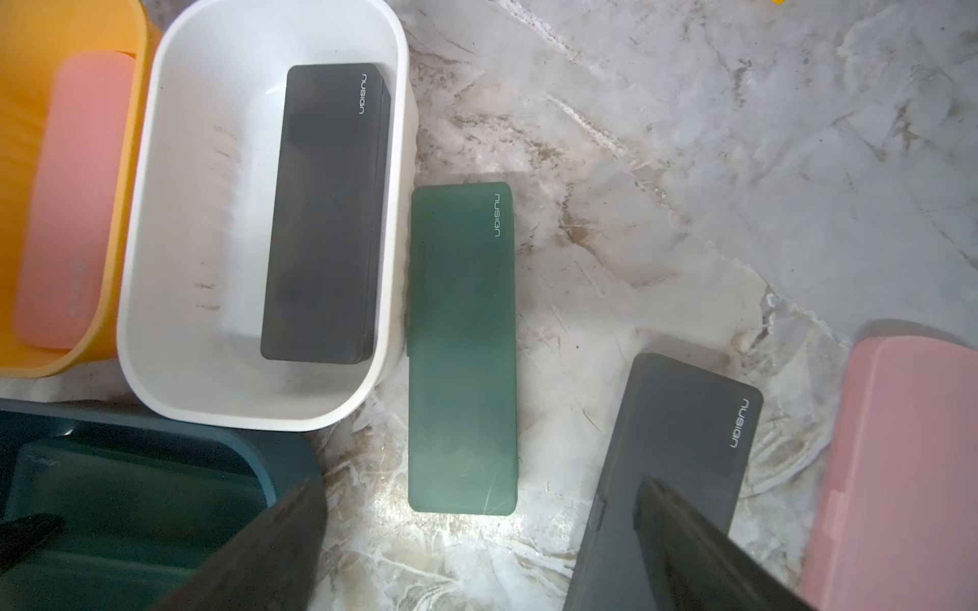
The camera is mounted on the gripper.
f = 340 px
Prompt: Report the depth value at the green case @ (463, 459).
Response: 21.3 cm

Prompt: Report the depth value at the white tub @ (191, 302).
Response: 23.5 cm

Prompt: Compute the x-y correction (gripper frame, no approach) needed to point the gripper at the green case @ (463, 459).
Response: left 1.3 cm; down 8.8 cm

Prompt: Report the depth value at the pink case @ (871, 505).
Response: 19.6 cm

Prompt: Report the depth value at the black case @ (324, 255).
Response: 23.0 cm

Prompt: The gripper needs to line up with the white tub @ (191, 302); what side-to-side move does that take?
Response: left 20.1 cm

